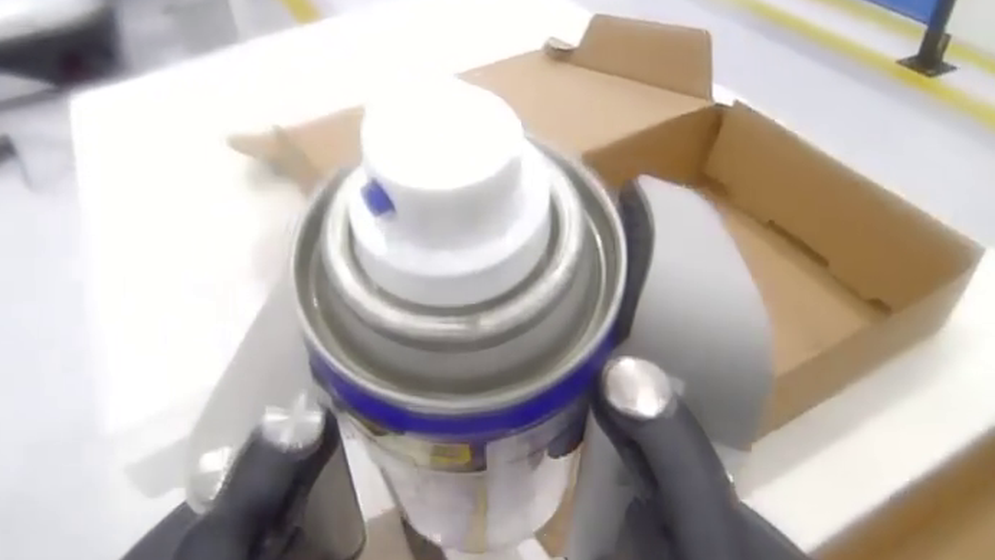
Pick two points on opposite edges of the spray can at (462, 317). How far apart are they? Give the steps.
Physical span ≈ 3.9 cm
Endpoints: (294, 267), (603, 359)
Apparent span = √((603 − 294)² + (359 − 267)²) = 322 px
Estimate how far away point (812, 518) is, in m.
0.35
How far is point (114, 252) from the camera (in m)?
0.57
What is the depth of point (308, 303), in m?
0.08
